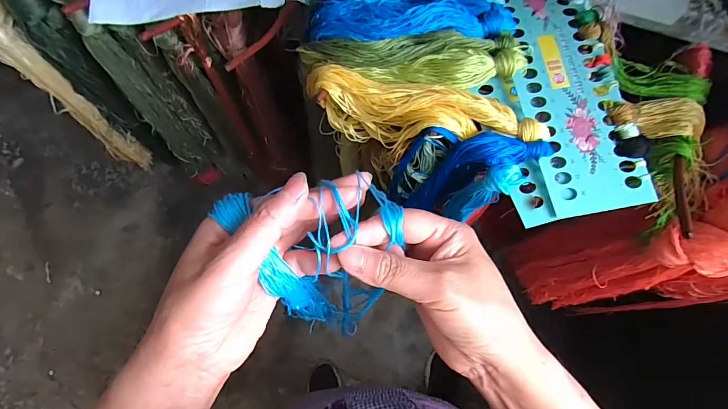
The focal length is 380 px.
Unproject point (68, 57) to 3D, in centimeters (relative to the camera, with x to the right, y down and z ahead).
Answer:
(-46.4, -23.2, 59.0)

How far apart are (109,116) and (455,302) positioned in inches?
30.99

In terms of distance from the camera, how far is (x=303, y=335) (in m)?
1.196

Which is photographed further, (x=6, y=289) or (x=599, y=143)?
(x=6, y=289)

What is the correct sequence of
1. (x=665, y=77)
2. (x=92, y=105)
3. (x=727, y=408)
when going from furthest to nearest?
(x=92, y=105) → (x=727, y=408) → (x=665, y=77)

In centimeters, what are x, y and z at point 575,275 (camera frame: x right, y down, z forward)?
(31.5, 10.6, 56.1)

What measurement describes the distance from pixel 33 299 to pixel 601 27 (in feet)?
5.351

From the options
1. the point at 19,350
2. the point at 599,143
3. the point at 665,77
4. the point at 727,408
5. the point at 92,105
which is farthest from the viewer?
the point at 19,350

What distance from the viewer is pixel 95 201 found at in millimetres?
1353

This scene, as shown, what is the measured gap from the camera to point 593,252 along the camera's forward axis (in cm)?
51.4

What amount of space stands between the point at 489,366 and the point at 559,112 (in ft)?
0.667

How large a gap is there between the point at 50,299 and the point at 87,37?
1114 millimetres

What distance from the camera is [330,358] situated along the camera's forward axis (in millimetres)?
1193

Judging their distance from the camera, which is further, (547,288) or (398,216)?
(547,288)

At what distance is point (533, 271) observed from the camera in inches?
25.83

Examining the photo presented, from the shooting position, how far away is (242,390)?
1.182m

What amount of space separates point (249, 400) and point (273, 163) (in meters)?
0.824

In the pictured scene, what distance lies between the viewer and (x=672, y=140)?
334mm

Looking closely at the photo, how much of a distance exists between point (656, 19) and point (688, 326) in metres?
0.448

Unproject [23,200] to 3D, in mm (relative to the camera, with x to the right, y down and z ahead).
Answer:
(-1185, -14, 1308)

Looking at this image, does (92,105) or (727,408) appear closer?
(727,408)

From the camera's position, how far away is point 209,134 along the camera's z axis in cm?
80.0

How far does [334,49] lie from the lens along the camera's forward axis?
33.4 cm
